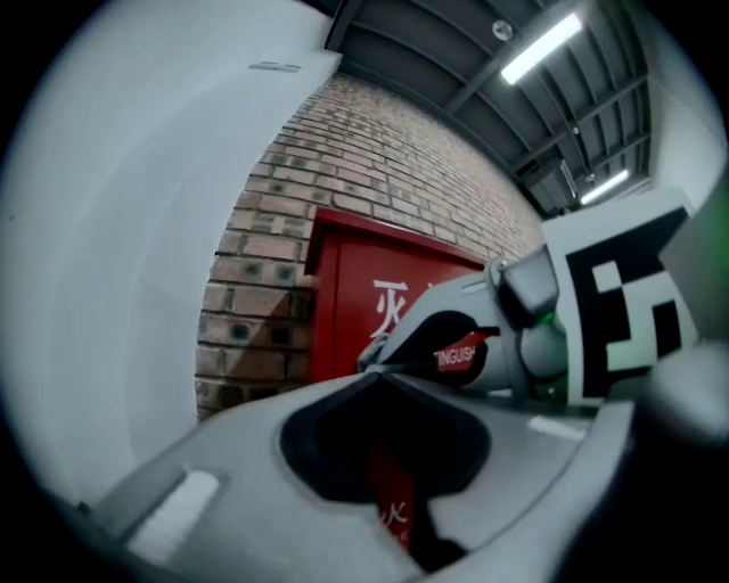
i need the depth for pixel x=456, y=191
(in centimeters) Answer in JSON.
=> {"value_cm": 76.4}
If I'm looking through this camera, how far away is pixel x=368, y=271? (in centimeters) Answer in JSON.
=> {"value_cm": 18.0}
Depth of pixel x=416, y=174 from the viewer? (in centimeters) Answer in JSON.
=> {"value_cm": 64.8}
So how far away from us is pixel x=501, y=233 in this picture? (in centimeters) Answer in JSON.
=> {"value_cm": 88.9}
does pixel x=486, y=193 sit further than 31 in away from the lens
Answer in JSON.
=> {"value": true}
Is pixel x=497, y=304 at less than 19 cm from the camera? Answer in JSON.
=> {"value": true}
